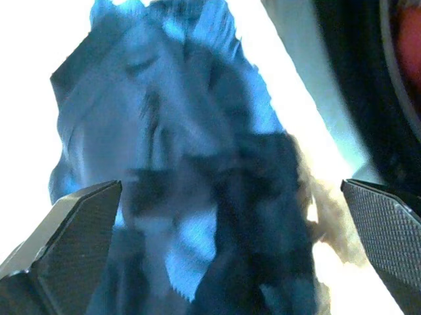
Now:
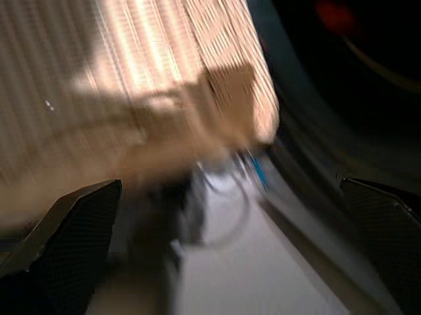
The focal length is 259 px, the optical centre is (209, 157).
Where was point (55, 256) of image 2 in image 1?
on the gripper
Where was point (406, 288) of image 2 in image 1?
on the gripper
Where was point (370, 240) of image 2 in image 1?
on the gripper
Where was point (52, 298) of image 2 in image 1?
on the gripper
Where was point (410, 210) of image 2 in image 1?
on the gripper
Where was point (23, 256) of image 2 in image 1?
on the gripper
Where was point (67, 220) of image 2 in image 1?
on the gripper
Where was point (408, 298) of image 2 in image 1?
on the gripper
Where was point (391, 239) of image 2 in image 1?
on the gripper
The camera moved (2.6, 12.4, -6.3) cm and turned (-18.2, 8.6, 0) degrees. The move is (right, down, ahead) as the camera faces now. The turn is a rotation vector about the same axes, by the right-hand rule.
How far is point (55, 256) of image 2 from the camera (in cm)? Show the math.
Same point in image 1: it moves with the camera, so can't triangulate
Depth by eye ≈ 6.2 cm
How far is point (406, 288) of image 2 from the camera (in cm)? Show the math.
Same point in image 1: it moves with the camera, so can't triangulate
Depth by eye ≈ 7.3 cm
